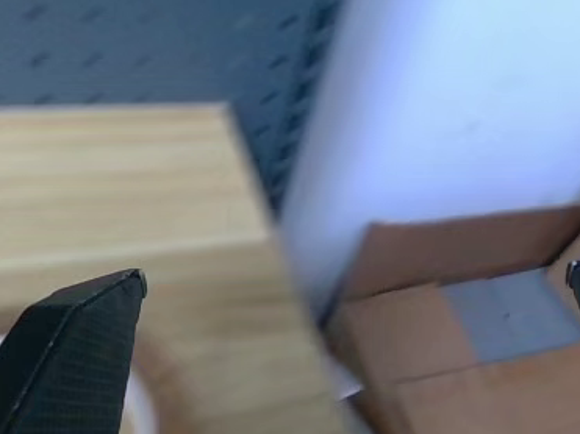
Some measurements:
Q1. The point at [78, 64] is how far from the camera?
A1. about 33.0 centimetres

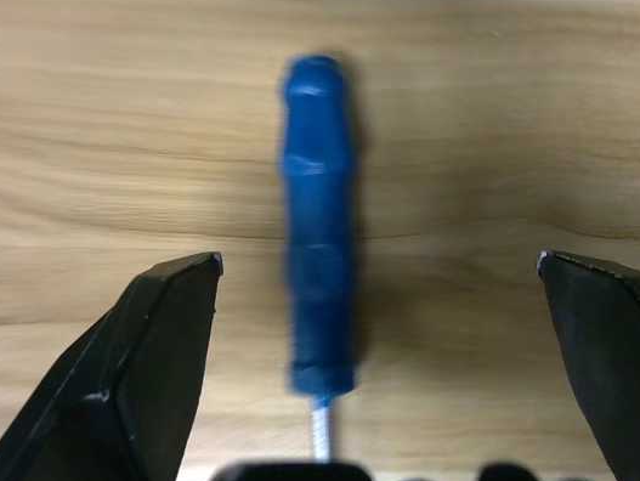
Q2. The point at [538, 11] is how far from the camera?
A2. about 14.4 centimetres

